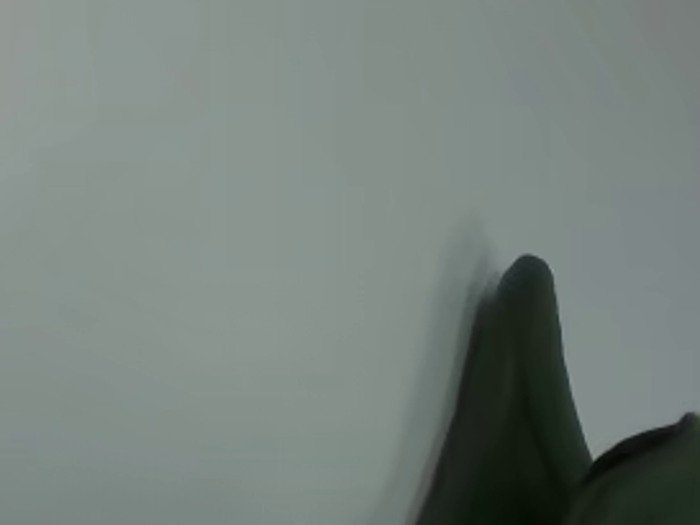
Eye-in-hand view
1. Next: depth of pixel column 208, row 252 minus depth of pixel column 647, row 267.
About -20.6 centimetres.
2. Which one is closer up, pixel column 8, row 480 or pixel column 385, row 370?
Pixel column 8, row 480, by the look of it.
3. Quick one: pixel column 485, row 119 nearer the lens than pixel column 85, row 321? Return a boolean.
false
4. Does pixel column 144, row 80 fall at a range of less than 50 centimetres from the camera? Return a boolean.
true
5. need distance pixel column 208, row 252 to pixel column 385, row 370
It comes to 5.5 centimetres.
